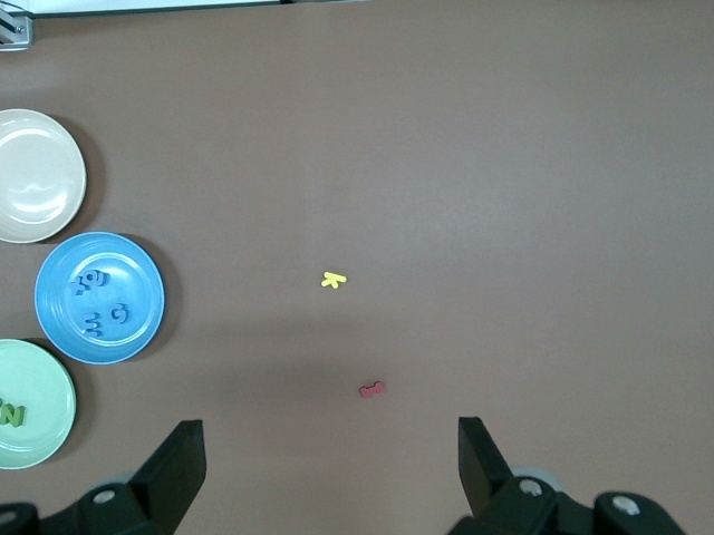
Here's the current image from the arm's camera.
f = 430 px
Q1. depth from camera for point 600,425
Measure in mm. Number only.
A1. 634

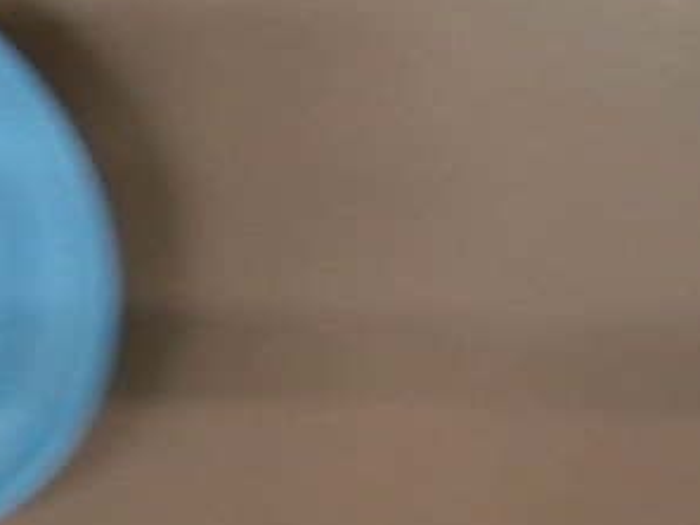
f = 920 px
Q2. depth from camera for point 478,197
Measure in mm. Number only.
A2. 288

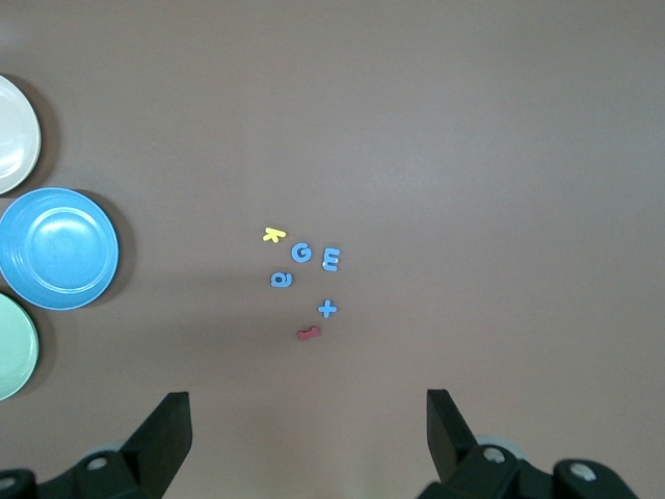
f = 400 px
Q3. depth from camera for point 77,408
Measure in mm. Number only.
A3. 694

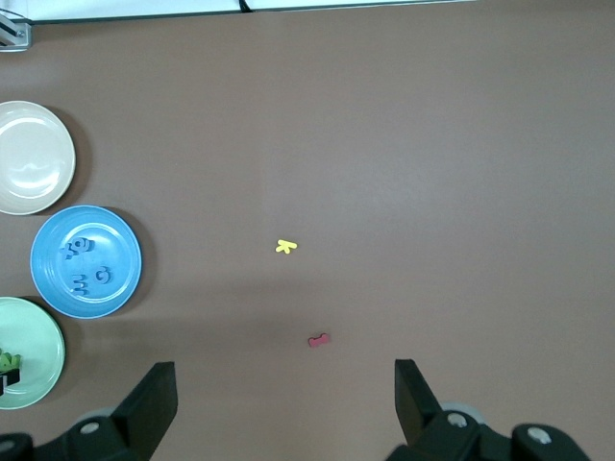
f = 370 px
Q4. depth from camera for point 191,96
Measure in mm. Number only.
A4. 652

